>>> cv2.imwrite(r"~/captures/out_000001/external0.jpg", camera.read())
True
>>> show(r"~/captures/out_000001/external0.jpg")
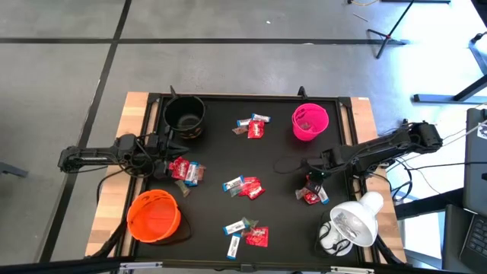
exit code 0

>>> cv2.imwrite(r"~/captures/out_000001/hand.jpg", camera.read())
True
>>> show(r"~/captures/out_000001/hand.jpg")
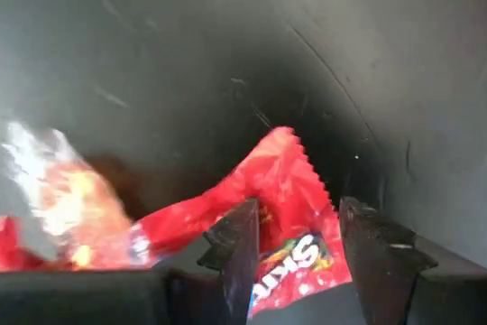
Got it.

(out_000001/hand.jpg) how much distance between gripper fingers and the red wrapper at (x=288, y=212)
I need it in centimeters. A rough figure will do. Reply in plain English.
1 centimetre.
